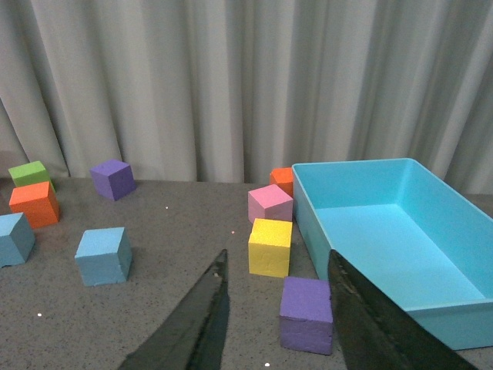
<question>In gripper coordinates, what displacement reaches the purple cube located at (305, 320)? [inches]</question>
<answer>2.2 inches right, 8.6 inches down, 5.5 inches forward.</answer>
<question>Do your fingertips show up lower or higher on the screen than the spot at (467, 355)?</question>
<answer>Higher.</answer>
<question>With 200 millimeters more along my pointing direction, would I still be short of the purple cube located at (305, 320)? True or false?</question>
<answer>False.</answer>
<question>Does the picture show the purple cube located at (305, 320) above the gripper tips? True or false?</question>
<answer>False.</answer>
